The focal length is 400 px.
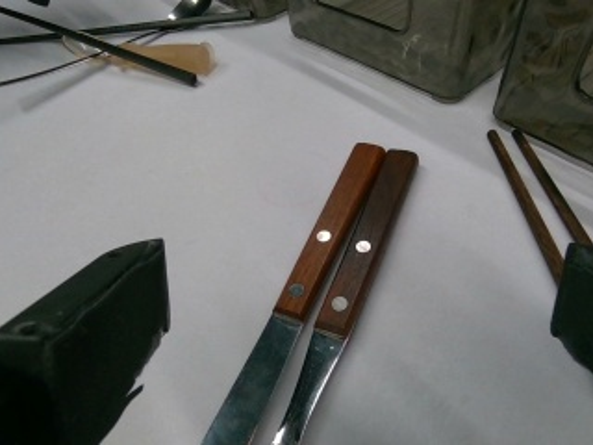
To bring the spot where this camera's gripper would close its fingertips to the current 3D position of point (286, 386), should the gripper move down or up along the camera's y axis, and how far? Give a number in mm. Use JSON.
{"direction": "down", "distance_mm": 50}

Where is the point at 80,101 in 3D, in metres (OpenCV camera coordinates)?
(-0.151, -0.085, 0.290)

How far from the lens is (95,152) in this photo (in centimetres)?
24.7

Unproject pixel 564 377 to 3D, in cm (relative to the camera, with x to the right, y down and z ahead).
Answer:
(8.7, 5.0, 12.5)

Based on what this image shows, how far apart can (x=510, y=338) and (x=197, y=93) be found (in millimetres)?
233

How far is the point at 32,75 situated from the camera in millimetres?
328

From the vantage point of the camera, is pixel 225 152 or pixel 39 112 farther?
pixel 39 112

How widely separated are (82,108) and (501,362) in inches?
11.49

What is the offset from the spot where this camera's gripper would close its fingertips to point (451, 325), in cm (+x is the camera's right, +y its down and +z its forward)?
(4.1, 3.1, 3.1)

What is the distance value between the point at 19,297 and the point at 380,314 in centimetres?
15.9

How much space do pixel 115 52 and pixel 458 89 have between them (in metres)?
0.242

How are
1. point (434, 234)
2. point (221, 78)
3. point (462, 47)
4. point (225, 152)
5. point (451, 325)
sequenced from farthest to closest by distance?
point (221, 78)
point (225, 152)
point (462, 47)
point (434, 234)
point (451, 325)

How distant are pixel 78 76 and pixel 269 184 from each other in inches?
8.23

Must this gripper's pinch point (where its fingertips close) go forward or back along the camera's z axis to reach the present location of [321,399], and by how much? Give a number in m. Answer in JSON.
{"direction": "forward", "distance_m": 0.023}

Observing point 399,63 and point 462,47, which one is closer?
point 462,47

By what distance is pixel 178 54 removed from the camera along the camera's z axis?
0.294m

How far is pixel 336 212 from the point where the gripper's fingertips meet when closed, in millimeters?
63

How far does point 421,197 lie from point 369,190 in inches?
0.97

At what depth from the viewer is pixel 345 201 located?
0.581 feet

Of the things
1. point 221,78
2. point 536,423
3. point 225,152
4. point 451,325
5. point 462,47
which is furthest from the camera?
point 221,78

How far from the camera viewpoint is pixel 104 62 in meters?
0.319

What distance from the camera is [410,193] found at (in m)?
0.186

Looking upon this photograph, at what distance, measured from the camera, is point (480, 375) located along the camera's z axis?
5.14 inches

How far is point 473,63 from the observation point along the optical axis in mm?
210

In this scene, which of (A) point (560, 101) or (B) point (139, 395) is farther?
(A) point (560, 101)

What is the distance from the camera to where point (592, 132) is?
0.167 m

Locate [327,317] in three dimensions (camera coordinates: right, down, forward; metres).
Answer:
(0.011, 0.034, 0.143)
